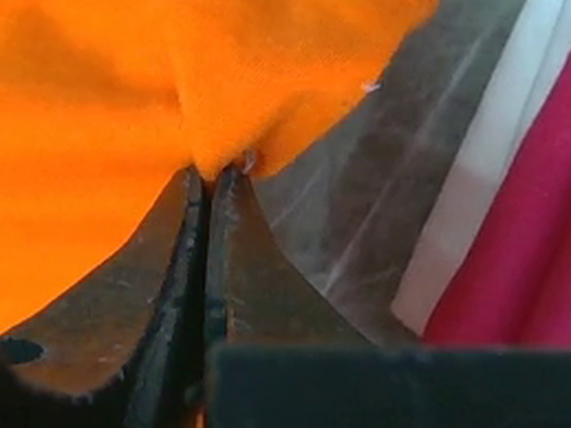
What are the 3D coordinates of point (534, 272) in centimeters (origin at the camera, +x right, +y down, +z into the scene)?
(4.7, 1.1, 17.1)

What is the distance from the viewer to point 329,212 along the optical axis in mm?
229

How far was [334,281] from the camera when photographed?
0.773 ft

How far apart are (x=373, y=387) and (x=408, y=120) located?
0.19m

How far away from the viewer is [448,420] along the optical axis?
0.111ft

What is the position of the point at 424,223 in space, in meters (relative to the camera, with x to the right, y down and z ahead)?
(0.036, 0.002, 0.233)

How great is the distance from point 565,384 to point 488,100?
17.9cm

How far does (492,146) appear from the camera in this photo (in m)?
0.20

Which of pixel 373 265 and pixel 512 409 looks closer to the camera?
pixel 512 409

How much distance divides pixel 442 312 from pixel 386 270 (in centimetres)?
5.5

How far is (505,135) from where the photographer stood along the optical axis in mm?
200

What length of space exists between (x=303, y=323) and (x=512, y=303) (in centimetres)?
9.6

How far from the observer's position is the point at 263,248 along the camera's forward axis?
10.9 centimetres

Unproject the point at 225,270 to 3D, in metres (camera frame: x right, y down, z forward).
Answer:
(-0.007, 0.006, 0.100)

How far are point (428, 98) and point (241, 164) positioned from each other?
0.09 metres

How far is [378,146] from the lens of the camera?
22.5 cm

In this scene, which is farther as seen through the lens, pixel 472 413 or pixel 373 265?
pixel 373 265

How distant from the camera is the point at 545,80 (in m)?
0.19

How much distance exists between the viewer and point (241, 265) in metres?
0.10

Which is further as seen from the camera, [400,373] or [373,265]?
[373,265]
